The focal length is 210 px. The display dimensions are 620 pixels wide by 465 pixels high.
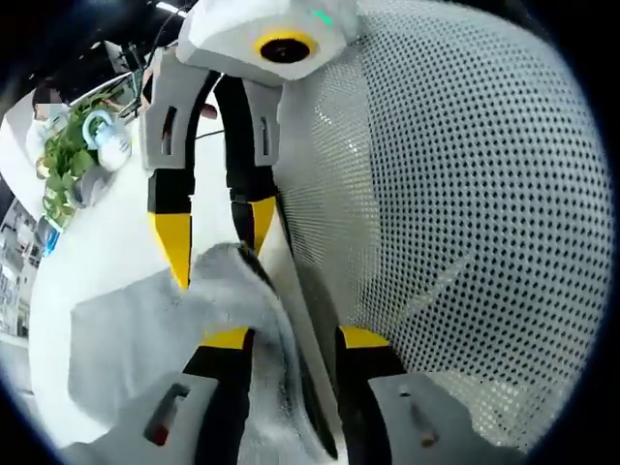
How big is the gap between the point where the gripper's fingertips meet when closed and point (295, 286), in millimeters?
32

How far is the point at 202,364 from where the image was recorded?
0.065 meters

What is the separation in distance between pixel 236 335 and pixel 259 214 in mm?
72

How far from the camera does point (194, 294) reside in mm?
148

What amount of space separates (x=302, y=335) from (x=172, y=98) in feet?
0.530

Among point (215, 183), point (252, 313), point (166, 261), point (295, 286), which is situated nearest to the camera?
point (252, 313)

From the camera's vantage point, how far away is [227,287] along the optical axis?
0.142 metres

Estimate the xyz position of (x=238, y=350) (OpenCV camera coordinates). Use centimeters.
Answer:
(-2.9, 5.2, 8.0)

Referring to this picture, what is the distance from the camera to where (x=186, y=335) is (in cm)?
13.1

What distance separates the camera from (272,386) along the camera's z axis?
4.21 inches

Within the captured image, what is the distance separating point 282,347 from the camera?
11.9cm

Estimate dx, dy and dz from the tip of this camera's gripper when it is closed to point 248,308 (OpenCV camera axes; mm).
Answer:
(-35, 0, 9)

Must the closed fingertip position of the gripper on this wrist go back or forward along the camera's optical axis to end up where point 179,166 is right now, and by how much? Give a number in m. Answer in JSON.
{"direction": "back", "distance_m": 0.044}

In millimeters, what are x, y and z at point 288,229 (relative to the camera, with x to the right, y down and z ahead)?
(-14, -6, 191)

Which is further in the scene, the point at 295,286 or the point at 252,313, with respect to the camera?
the point at 295,286

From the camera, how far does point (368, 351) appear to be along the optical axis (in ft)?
0.266

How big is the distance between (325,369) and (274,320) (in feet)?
0.163

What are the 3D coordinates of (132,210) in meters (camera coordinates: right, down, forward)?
(-0.282, -0.042, 0.252)

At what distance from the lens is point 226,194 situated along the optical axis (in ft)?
0.738

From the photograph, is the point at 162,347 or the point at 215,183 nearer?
the point at 162,347

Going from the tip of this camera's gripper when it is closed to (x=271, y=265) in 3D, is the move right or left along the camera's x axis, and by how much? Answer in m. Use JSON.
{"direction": "left", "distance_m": 0.023}

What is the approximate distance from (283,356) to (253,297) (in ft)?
0.149

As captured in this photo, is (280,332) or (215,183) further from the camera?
(215,183)

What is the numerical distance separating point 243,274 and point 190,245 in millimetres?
51

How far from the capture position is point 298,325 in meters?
0.138

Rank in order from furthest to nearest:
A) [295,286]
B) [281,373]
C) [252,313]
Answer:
1. [295,286]
2. [252,313]
3. [281,373]

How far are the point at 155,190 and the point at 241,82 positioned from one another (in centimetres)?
7.6
